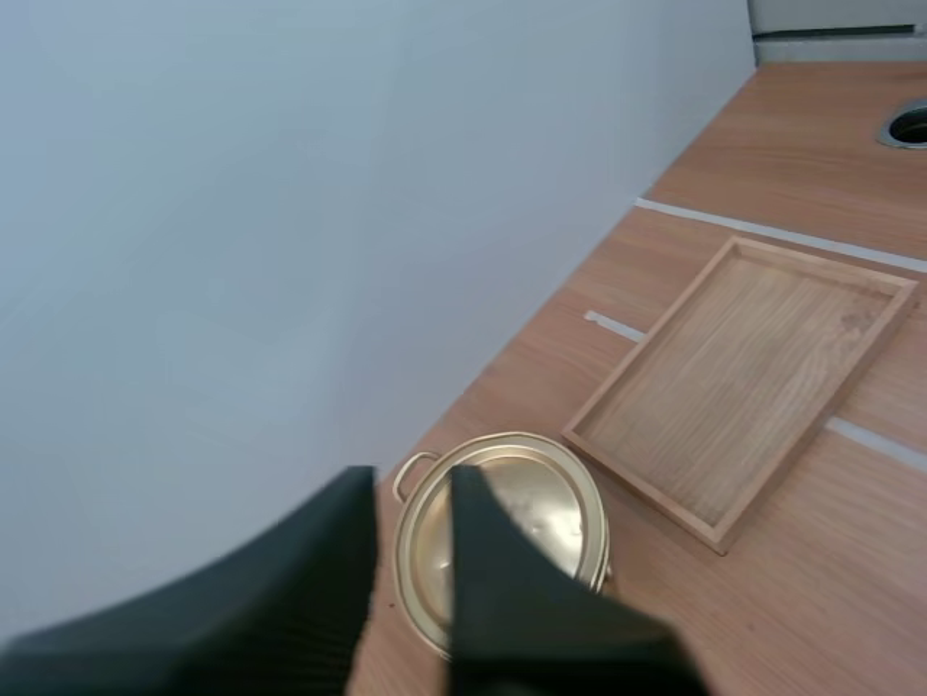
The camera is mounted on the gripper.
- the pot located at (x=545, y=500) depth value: 16.3 in
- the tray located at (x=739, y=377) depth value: 18.5 in
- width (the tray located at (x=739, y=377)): 6.5 in
